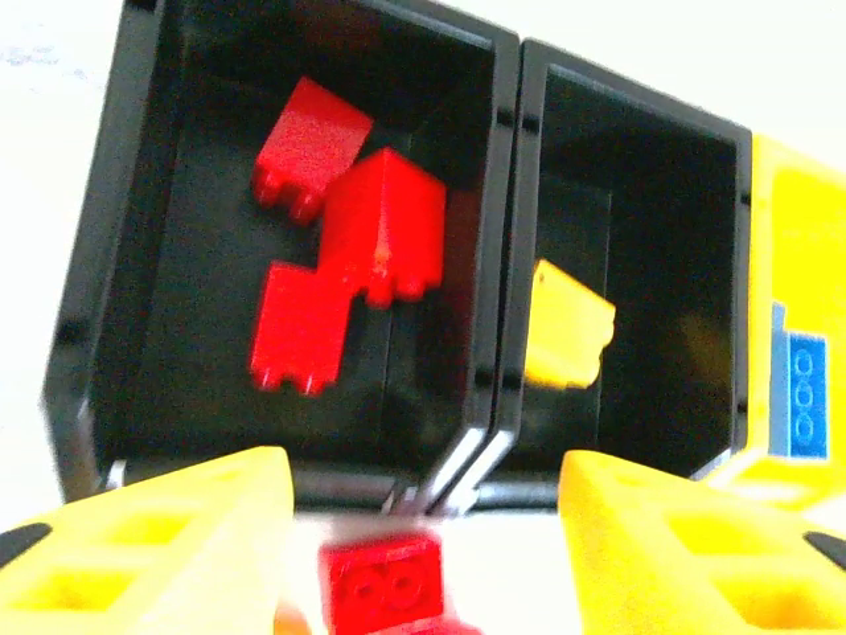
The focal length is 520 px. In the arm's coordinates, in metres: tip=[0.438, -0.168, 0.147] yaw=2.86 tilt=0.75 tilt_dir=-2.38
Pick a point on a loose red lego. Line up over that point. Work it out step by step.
Loose red lego: pixel (384, 582)
Where the gripper would land: (294, 418)
Gap right in the picture ≈ 0.033 m
Gap up in the picture ≈ -0.064 m
Picture right, in the arm's axes = (cos(yaw), sin(yaw)) = (cos(2.86), sin(2.86)) = (-0.961, 0.278)
Picture up, in the arm's axes = (-sin(yaw), cos(yaw)) = (-0.278, -0.961)
Move = gap right · picture right + gap up · picture up = 0.033 · (-0.961, 0.278) + (-0.064) · (-0.278, -0.961) = (-0.014, 0.071) m
New position = tip + move = (0.438, -0.168) + (-0.014, 0.071) = (0.424, -0.097) m
Length of the move = √((-0.014)² + 0.071²) = 0.072 m
Lined up to begin with (within 0.02 m)? 0.072 ≥ 0.02, so no
